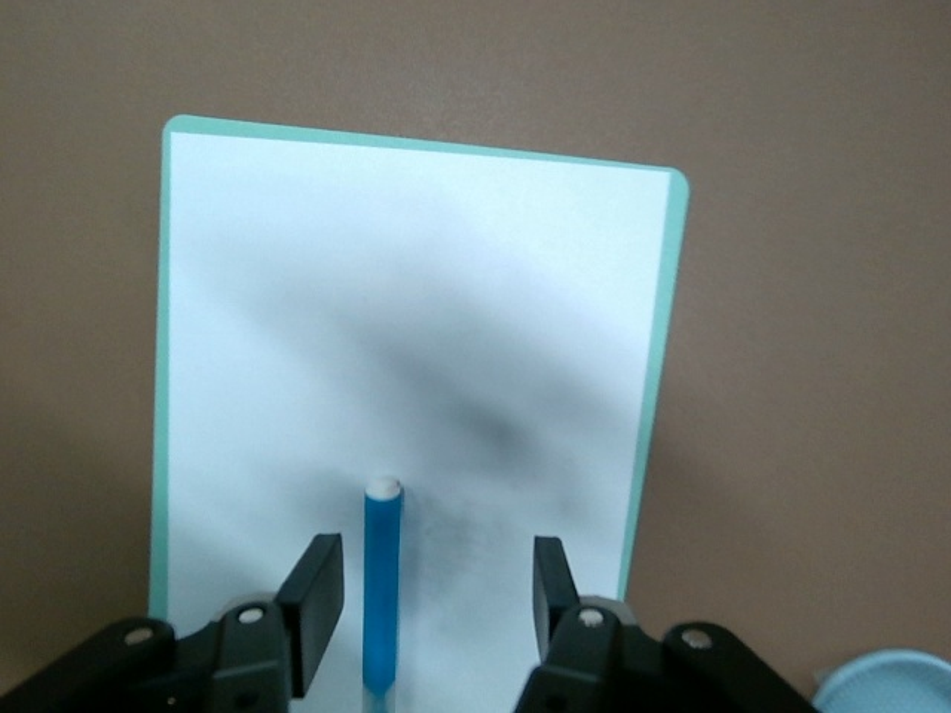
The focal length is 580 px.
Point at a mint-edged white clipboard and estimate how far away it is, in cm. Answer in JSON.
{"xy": [434, 315], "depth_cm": 24.9}
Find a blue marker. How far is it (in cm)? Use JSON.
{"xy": [384, 493], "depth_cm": 25.0}
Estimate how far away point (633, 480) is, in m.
0.258
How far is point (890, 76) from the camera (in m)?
0.234
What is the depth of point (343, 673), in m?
0.272
